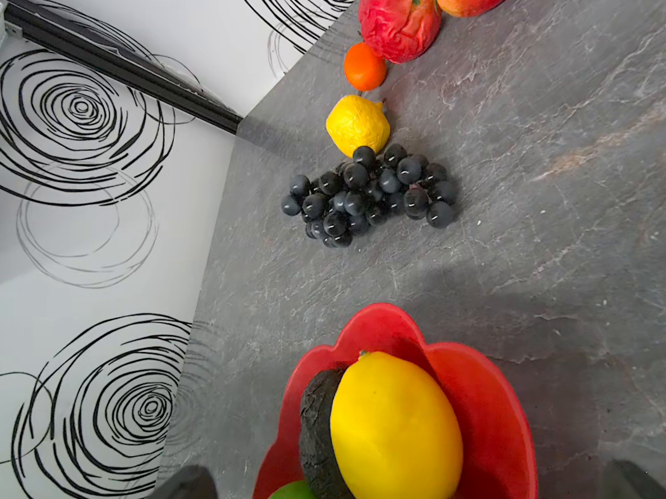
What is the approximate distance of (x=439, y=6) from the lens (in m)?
0.34

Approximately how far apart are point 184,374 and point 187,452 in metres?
0.14

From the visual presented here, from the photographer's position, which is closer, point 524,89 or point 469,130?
point 524,89

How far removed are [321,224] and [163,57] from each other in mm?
659

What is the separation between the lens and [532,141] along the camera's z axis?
23.8 cm

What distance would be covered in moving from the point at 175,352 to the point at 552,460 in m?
0.75

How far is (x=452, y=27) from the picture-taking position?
343mm

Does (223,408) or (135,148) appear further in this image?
(135,148)

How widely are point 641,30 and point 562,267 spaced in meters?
0.13

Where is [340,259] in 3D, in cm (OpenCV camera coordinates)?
(1.0, 0.9, 40.2)

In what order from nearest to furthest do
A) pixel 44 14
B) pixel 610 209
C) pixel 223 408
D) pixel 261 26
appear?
pixel 610 209 → pixel 223 408 → pixel 261 26 → pixel 44 14

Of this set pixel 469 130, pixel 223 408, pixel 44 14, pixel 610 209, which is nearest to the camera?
pixel 610 209

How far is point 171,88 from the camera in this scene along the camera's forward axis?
87.3 cm

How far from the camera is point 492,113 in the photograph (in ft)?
0.90

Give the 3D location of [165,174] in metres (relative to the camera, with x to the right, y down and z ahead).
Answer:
(-0.314, -0.136, 0.858)

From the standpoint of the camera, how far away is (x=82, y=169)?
2.607ft

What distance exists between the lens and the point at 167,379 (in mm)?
803

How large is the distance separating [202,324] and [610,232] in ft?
2.14

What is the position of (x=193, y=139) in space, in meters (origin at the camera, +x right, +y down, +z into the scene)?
(-0.274, -0.211, 0.898)

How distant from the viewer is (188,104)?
0.89m

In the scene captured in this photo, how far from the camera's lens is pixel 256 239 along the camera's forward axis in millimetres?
615

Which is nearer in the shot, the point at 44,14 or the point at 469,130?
the point at 469,130

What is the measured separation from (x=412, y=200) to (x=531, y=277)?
0.10 metres
